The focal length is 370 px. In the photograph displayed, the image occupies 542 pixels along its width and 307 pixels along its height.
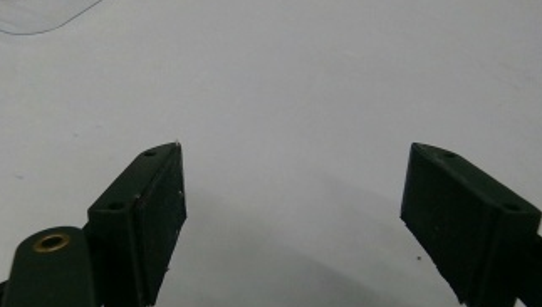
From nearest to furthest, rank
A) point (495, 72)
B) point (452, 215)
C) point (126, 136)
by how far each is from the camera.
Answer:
point (452, 215) < point (126, 136) < point (495, 72)

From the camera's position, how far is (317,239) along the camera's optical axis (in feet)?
0.451

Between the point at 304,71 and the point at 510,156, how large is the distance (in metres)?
0.110

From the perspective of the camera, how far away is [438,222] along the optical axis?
86 mm

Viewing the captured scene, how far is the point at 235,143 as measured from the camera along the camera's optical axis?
0.165 m

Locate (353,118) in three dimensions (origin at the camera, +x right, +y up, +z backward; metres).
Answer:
(0.040, 0.017, -0.181)

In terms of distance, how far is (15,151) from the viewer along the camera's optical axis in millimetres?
152

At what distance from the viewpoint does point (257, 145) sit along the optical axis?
16.5cm

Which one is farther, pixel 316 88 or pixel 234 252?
pixel 316 88

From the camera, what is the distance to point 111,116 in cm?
17.0

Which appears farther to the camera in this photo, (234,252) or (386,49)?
(386,49)

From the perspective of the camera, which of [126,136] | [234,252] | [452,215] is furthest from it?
[126,136]

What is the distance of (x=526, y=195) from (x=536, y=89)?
84 millimetres

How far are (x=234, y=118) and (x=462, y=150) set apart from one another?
10.9 cm

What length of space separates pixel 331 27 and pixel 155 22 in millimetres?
111

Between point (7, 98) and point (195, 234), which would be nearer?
point (195, 234)

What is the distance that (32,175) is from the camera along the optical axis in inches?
5.72

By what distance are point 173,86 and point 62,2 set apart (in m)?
0.114

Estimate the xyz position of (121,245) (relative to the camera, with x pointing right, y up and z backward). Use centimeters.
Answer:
(-2.6, -1.6, -6.3)

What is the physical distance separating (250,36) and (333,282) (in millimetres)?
154

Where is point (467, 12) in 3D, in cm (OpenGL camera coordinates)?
(14.0, 10.1, -26.2)

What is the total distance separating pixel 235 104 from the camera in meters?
0.181

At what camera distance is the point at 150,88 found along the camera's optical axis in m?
0.184
